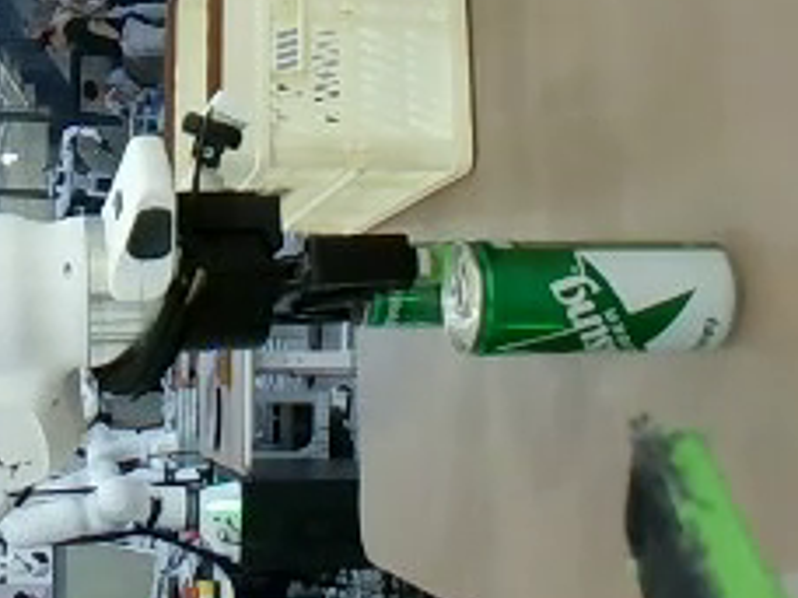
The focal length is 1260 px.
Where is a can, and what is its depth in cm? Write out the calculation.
Pixel: (547, 302)
Edges: (589, 246), (589, 351)
Span in the image = 351 − 246 = 105 px
Real span ≈ 4.9 cm
Depth = focal length × real span ÷ span in the image = 1260 × 4.9 ÷ 105 = 58.8 cm
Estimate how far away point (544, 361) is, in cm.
80.8
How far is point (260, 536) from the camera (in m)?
2.595
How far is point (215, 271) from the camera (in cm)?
69.9
